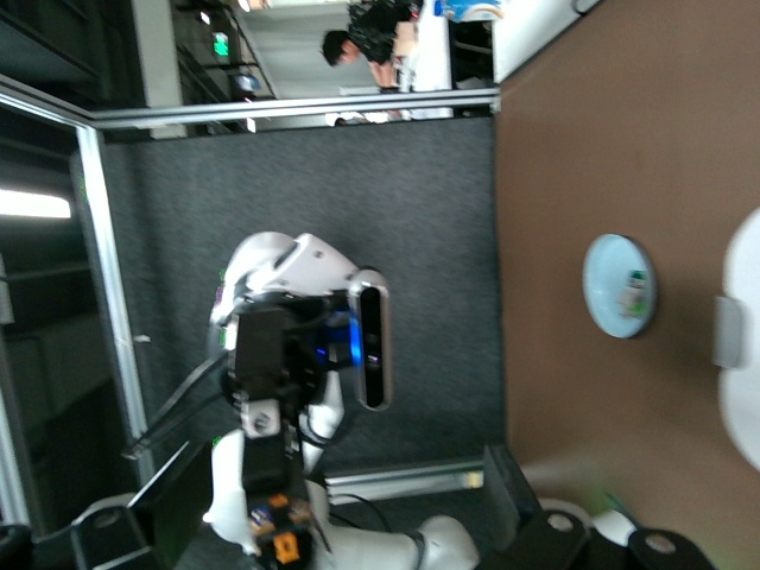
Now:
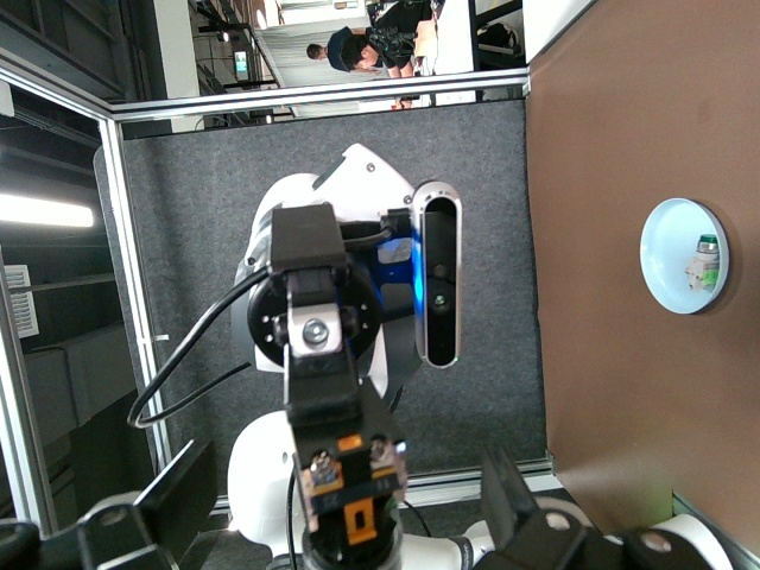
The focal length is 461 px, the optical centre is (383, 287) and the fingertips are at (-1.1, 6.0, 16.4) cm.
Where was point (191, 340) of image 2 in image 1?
[179, 399]
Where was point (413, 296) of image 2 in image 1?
[351, 357]
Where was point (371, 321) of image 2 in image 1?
[316, 380]
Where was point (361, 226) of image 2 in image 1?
[311, 301]
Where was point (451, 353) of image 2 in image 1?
[381, 399]
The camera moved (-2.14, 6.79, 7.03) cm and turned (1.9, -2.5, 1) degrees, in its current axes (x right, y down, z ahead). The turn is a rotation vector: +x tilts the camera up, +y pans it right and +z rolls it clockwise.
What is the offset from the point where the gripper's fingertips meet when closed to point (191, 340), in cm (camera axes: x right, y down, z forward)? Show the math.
Match in image 1: (179, 399)
Lens distortion: small
With the camera's turn undone = (179, 399) rotated by (-1.9, 2.5, -1) degrees = (203, 416)
Parallax in y = 416 − 340 = 76 px
Pixels from centre = 416 − 287 = 129 px
Depth = (focal length × move down − pixels from centre × move ahead) / parallax = (461 × 6.79 − 129 × 7.03) / 76 = (3130.19 − 906.87) / 76 = 2223.32 / 76 = 29.3 cm
Right of the camera = (x − centre x) × depth / focal length = (191 − 383) × 29.3 / 461 = -12.2 cm
Down from the camera = (y − centre y) × depth / focal length = (340 − 287) × 29.3 / 461 = 3.4 cm
From the fingertips = (right, down, depth) − fingertips = (-12.2, 3.4, 29.3) − (-1.1, 6.0, 16.4) = (-11.1, -2.6, 12.9) cm
Would closing now pinch that exact spot? no
